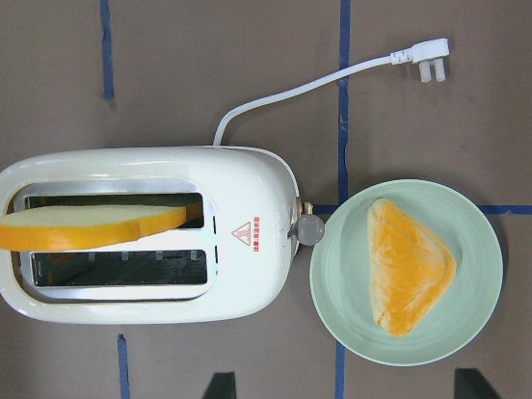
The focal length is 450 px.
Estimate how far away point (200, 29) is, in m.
0.449
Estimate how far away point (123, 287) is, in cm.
32.9
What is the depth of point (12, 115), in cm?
46.6
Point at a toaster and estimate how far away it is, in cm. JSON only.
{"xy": [217, 268], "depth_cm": 32.6}
